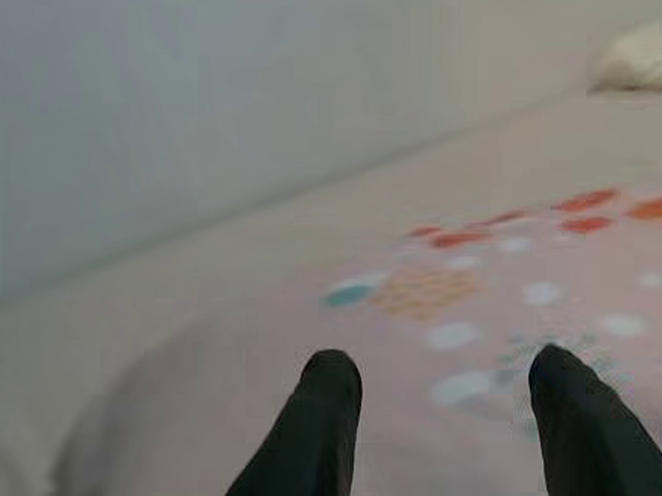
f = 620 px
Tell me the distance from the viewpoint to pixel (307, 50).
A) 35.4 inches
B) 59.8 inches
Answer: A)
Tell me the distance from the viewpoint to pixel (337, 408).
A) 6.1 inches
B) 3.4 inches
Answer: B)
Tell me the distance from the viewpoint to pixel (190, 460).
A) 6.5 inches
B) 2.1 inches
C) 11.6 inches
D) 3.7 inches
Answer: C)
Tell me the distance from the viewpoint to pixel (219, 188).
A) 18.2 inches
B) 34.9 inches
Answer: B)
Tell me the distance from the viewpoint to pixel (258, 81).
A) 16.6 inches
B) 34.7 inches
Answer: B)
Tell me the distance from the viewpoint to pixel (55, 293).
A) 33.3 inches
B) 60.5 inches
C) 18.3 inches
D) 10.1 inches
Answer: A)
